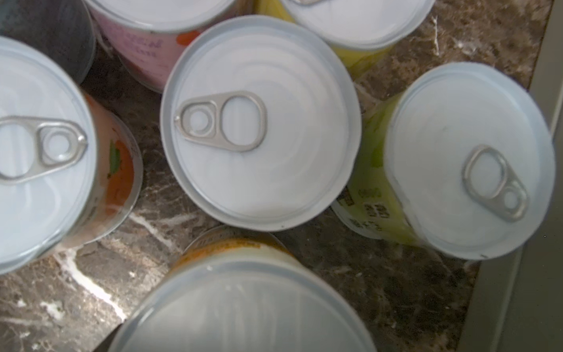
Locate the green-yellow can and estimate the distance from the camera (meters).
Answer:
(469, 158), 0.121 meters

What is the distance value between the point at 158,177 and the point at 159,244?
0.04 meters

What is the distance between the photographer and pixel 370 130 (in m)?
0.12

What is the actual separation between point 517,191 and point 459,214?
1.11 inches

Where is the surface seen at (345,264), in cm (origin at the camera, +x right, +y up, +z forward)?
(3.7, -5.1, 16.8)

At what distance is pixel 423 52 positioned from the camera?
19.4cm

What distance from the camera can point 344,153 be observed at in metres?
0.11

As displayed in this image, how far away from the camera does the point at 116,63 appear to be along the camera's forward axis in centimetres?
14.2

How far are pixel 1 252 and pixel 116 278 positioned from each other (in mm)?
67

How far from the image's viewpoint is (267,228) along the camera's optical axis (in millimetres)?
96

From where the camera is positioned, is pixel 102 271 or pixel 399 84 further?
pixel 399 84

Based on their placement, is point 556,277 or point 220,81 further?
point 556,277

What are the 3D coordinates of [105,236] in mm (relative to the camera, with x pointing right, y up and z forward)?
(-99, -32, 134)

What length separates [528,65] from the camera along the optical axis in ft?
0.70

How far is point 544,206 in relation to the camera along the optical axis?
0.13 metres

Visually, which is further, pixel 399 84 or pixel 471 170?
pixel 399 84

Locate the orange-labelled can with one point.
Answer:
(242, 343)

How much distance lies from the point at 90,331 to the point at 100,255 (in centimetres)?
3.8

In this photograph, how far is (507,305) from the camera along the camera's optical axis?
0.17m
